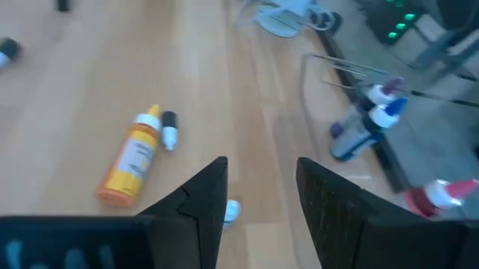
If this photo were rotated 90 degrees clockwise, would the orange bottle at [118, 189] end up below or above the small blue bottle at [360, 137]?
Above
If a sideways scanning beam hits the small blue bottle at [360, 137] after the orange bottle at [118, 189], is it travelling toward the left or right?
Right
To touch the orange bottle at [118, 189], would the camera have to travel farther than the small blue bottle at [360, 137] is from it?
No
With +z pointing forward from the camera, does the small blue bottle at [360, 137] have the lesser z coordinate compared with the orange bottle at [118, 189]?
No
